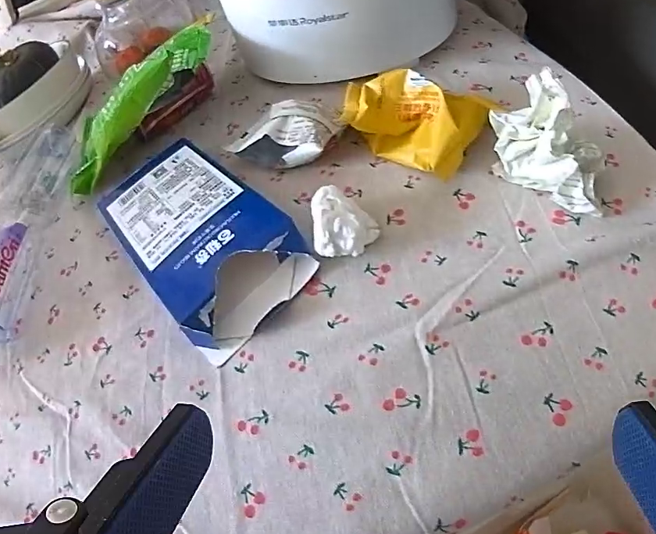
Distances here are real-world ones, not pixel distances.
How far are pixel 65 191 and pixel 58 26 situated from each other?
320mm

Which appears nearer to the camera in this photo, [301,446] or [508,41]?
[301,446]

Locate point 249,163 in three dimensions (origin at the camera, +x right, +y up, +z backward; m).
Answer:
(-0.062, 0.079, -0.363)

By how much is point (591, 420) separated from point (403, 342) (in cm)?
10.2

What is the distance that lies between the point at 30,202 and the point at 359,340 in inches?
11.73

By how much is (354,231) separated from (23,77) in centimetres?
45.2

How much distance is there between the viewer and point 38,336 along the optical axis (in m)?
0.31

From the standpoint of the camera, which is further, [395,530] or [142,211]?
[142,211]

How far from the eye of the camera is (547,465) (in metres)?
0.19

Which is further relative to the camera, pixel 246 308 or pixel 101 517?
pixel 246 308

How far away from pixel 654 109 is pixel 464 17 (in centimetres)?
23.2

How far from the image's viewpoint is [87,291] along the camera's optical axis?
0.33 m

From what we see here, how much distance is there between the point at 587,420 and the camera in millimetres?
189

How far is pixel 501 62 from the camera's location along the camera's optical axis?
1.220 feet

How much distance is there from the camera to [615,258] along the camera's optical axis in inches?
9.06

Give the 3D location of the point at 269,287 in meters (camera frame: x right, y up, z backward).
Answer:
(-0.035, -0.012, -0.284)

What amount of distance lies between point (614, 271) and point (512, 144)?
10.3 centimetres

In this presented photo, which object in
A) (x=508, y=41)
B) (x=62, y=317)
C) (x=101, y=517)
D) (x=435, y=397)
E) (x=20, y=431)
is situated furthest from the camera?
(x=508, y=41)

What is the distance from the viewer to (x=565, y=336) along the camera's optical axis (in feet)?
0.72

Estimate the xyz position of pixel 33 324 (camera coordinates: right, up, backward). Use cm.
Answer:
(-22.9, -4.2, -32.0)

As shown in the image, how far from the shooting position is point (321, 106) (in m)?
0.35

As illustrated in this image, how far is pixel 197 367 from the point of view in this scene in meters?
0.27

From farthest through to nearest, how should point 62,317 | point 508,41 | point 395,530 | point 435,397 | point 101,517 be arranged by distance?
point 508,41 → point 62,317 → point 435,397 → point 395,530 → point 101,517
